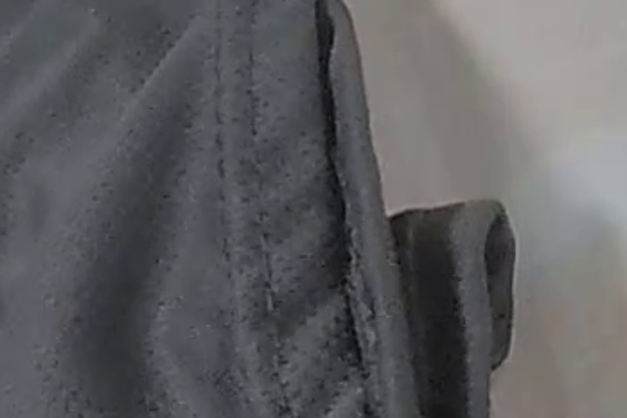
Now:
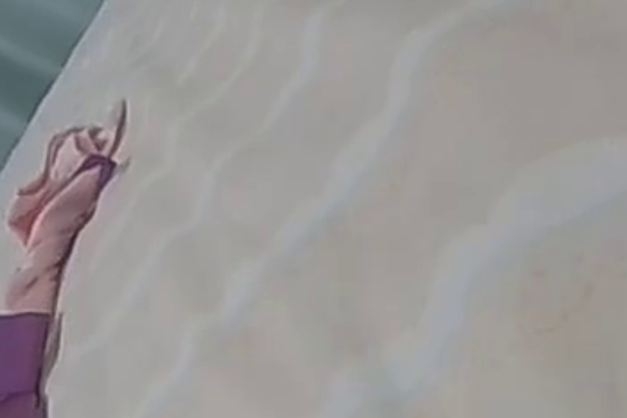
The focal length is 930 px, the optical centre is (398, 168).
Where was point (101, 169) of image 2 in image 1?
out of view
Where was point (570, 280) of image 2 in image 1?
out of view
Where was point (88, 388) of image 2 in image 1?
out of view
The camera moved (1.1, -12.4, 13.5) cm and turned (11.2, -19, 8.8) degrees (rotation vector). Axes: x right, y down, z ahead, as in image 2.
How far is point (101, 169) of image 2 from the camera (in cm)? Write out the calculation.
In image 1: out of view, so can't triangulate
Depth: about 52.3 cm
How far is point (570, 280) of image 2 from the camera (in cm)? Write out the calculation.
In image 1: out of view, so can't triangulate
Depth: about 14.6 cm
